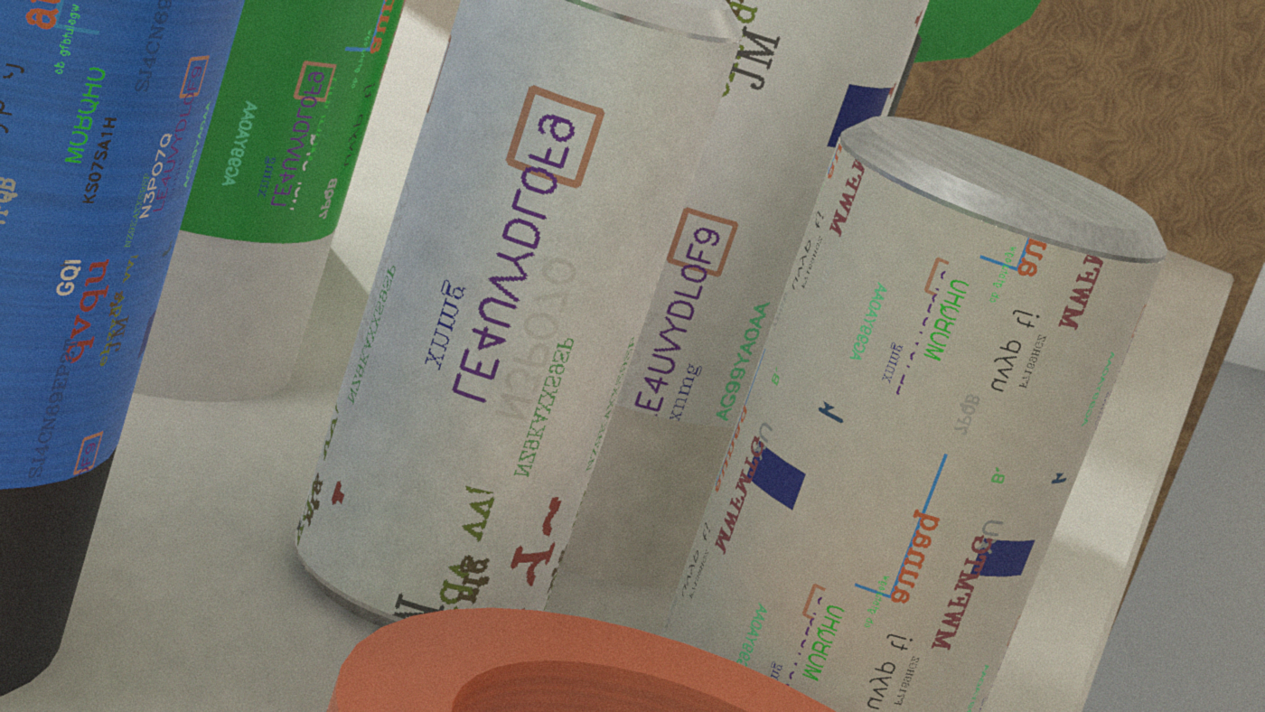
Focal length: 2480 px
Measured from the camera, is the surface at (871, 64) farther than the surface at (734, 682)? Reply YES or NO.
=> YES.
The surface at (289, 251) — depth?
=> Around 0.571 meters.
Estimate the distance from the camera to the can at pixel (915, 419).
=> Close to 0.455 meters.
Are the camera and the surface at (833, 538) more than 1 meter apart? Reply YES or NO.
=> NO.
